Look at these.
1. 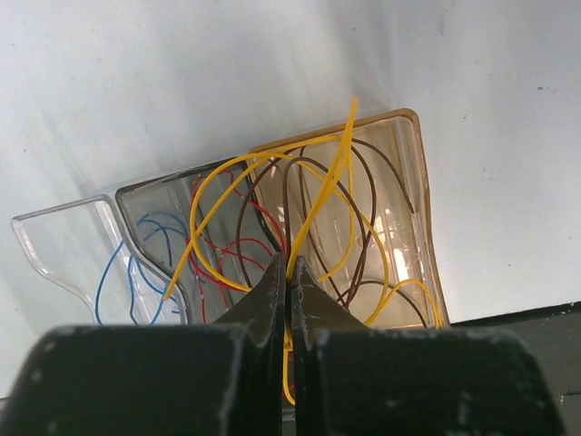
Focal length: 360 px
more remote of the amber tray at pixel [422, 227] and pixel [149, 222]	pixel [149, 222]
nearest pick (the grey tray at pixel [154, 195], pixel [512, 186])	pixel [512, 186]
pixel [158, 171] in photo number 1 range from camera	25.5 centimetres
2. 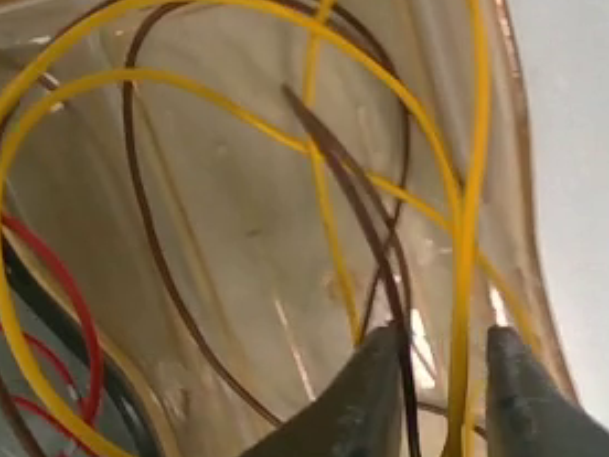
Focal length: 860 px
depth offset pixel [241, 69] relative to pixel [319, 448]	9.5 centimetres
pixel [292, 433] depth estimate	9.9 centimetres
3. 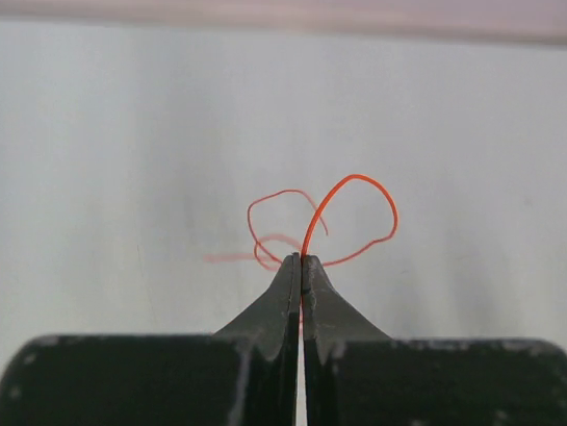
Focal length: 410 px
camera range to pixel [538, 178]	51.1 centimetres
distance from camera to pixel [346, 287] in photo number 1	25.0 centimetres
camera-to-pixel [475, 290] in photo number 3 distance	46.1 centimetres
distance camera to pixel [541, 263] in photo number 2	20.3 centimetres
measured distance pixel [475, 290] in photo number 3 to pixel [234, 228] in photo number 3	28.8 centimetres
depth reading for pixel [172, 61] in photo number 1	22.9 centimetres
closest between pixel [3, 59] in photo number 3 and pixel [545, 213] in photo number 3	pixel [3, 59] in photo number 3
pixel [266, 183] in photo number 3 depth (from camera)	43.0 centimetres
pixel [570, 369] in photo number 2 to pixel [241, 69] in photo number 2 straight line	10.9 centimetres
